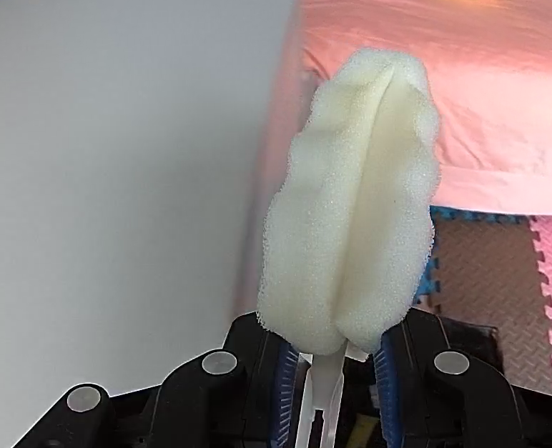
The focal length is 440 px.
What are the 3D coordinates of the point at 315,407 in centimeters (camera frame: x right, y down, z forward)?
(0.9, 4.9, 11.0)

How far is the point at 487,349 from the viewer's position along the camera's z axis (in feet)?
2.246

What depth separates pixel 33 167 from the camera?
24.2 centimetres

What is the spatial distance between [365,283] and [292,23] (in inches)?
11.22

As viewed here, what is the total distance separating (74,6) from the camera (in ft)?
1.223

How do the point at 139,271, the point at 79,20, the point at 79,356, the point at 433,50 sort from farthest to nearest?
the point at 433,50 > the point at 79,20 > the point at 139,271 > the point at 79,356

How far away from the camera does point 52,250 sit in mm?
207

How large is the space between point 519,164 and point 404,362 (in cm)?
97.3

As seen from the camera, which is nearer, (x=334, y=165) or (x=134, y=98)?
(x=334, y=165)

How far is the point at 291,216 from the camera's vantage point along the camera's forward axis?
94mm

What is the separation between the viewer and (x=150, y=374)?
0.557ft

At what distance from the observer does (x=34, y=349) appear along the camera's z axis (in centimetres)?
17.6

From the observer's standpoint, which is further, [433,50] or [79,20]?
[433,50]

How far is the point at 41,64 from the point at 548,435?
0.387 m

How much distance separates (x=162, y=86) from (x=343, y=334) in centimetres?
23.6

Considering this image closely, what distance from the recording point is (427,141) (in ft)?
0.329

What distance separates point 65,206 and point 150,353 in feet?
0.329

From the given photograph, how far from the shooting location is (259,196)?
0.750ft

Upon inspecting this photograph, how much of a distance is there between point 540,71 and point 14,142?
2.885 ft

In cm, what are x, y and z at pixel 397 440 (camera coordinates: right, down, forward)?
(2.0, 3.9, 6.9)

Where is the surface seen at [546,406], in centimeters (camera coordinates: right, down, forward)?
(4.9, 3.6, 6.6)

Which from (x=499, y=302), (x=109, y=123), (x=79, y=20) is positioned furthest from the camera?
(x=499, y=302)

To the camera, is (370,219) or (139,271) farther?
(139,271)
